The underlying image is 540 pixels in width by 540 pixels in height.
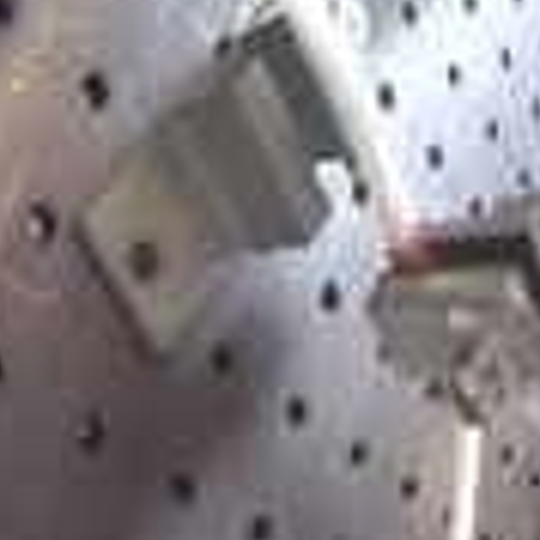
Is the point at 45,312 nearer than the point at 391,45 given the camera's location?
Yes

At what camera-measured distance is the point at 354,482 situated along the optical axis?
0.552ft

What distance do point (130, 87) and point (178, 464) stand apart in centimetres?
6.2

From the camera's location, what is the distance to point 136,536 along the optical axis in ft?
0.42

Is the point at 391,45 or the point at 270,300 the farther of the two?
the point at 391,45

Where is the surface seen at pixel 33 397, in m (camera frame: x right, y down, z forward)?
(-0.046, 0.018, 0.117)

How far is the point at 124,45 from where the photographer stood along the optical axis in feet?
0.42

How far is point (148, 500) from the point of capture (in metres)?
0.13

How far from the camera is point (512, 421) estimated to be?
217 millimetres

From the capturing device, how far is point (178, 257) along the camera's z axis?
13.3 cm

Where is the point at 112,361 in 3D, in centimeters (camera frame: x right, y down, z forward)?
(-3.2, 1.4, 12.7)

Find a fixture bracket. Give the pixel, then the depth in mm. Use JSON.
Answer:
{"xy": [191, 191], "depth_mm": 135}

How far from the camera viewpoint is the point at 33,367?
117mm

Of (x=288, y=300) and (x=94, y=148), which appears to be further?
(x=288, y=300)

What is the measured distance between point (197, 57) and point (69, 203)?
3.9 cm

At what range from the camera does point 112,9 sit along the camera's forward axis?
0.13m

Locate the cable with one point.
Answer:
(324, 57)

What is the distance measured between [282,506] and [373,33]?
0.10 meters

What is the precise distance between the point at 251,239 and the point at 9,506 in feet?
0.21
